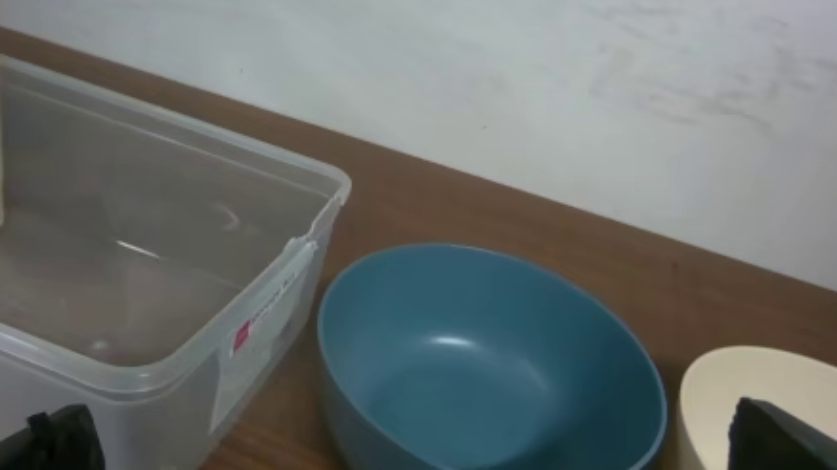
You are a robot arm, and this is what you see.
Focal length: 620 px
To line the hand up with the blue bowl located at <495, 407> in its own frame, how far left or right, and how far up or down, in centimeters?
Right 5.3 centimeters and down 17.4 centimeters
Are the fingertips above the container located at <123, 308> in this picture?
No
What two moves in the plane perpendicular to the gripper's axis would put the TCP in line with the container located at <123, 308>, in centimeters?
Left 16.1 centimeters and down 12.8 centimeters
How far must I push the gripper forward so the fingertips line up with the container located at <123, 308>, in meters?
~0.228 meters
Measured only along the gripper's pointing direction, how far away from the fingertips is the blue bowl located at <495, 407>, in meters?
~0.201 meters
